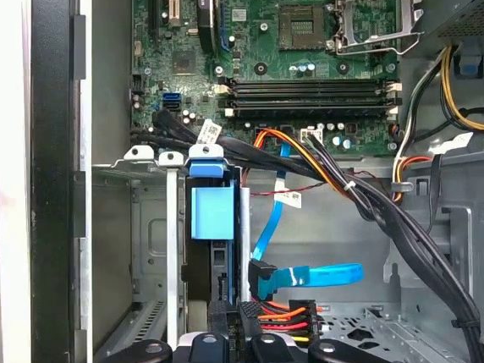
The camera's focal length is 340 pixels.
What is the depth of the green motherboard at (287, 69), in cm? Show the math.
Physical span ≈ 24.2 cm
Edges: (133, 69), (396, 69)
Span in the image = 396 − 133 = 263 px
Distance from the camera = focal length × physical span / span in the image = 340 × 24.2 / 263 = 31.3 cm
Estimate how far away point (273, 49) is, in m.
0.31
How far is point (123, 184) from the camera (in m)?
0.30
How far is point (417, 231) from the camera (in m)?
0.22
